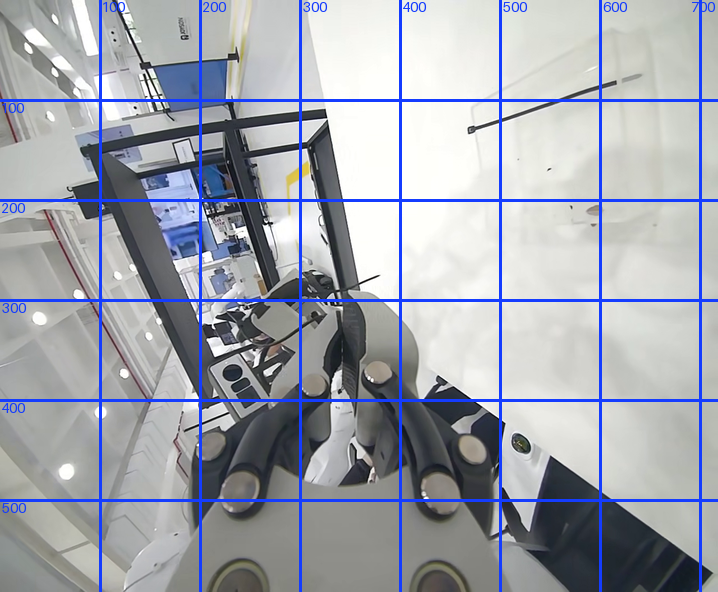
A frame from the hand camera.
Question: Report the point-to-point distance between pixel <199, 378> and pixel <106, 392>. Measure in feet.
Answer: About 13.0 ft

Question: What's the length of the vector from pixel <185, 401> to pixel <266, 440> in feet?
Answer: About 17.9 ft

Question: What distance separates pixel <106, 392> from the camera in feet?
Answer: About 11.5 ft

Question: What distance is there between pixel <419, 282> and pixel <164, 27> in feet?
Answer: About 13.0 ft

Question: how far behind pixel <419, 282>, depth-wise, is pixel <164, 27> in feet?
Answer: About 6.8 ft

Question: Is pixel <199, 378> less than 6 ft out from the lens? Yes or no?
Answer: Yes

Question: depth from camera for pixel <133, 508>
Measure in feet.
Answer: About 9.0 ft

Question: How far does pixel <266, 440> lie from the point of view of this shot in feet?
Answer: About 0.2 ft

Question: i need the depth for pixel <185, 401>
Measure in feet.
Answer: About 14.8 ft

